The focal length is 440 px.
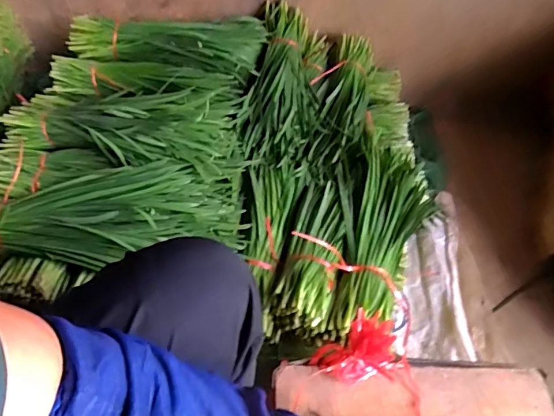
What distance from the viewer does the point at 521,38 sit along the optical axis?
1.113 m

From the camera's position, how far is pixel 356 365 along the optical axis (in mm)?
565

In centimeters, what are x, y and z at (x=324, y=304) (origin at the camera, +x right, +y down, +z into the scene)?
(7.0, 14.3, 66.0)

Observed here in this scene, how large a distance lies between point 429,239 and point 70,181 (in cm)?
74.0

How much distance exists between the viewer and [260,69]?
0.970 metres

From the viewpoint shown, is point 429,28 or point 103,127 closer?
point 103,127

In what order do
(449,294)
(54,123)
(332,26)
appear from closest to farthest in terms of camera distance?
(54,123), (449,294), (332,26)

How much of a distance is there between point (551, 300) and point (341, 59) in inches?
27.52

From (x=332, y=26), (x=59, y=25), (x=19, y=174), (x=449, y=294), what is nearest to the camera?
(x=19, y=174)

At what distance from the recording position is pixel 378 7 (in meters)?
1.064

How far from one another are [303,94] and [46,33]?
0.814m

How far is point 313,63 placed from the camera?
1.054 meters

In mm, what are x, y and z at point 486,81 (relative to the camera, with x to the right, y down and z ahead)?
(566, -343, 1202)

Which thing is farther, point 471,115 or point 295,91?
point 471,115

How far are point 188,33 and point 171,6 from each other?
0.187 m

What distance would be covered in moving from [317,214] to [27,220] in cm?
45.5

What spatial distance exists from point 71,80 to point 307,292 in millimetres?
681

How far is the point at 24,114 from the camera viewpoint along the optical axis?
85.6 cm

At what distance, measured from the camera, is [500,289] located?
95.9 cm

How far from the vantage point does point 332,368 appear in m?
0.560

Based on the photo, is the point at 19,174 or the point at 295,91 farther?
the point at 295,91

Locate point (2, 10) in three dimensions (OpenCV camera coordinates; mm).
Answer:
(-709, -509, 1145)

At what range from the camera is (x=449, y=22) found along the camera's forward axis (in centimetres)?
111.2
